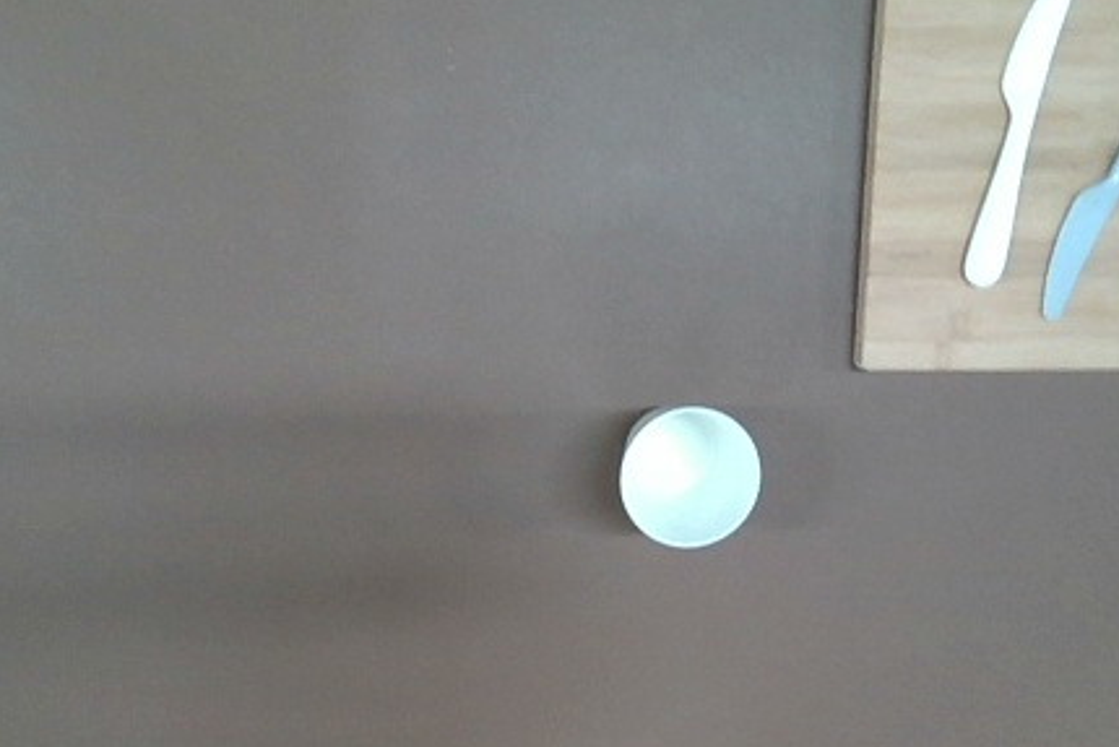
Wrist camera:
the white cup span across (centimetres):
7.8
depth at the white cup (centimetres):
57.8
